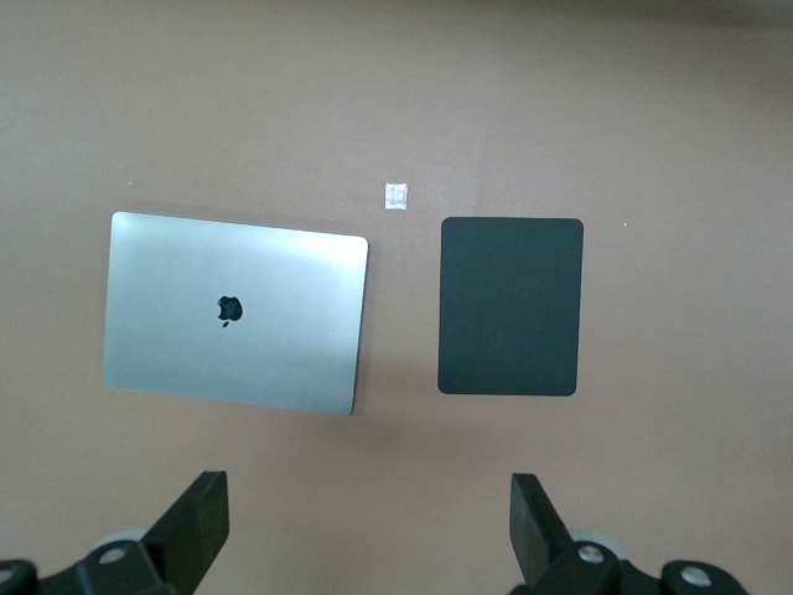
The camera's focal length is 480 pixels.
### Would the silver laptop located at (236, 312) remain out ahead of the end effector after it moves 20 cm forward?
Yep.

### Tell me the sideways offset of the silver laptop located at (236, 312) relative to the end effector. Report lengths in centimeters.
Left by 18.2 cm.

